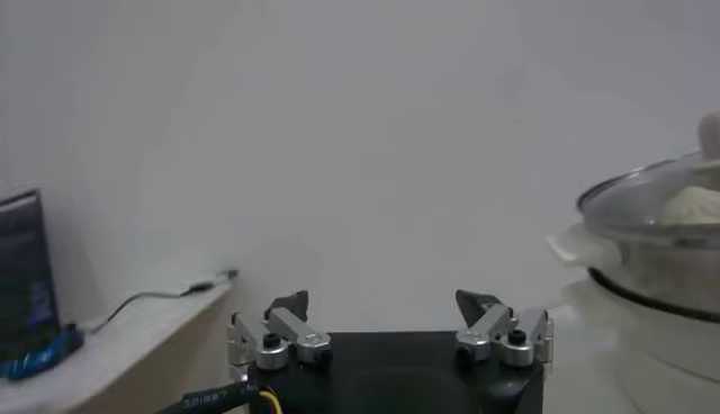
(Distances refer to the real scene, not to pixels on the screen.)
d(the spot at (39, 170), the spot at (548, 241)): 860 mm
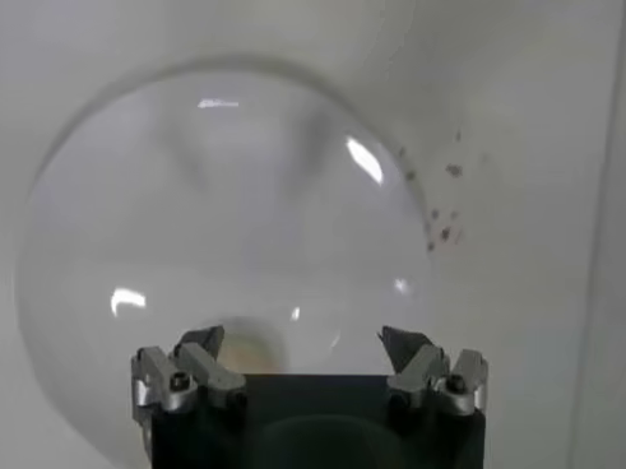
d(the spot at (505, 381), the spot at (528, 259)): 116 mm
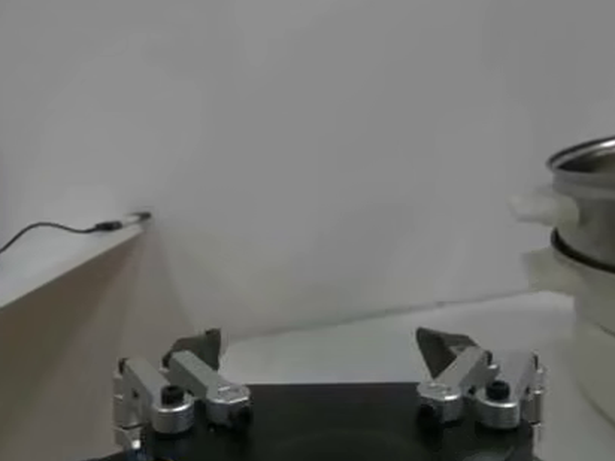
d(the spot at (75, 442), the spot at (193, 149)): 560 mm
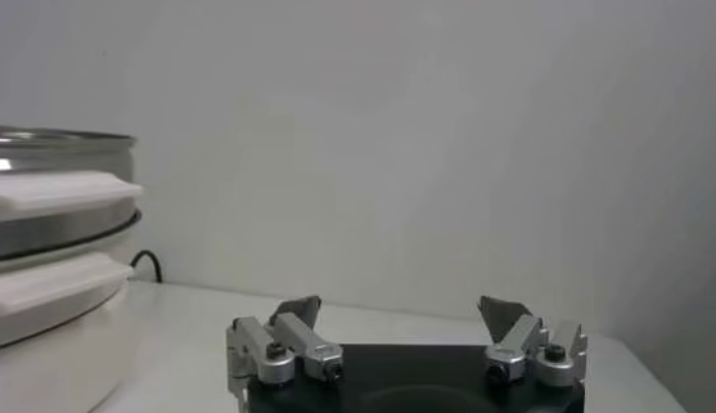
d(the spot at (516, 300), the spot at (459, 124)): 245 mm
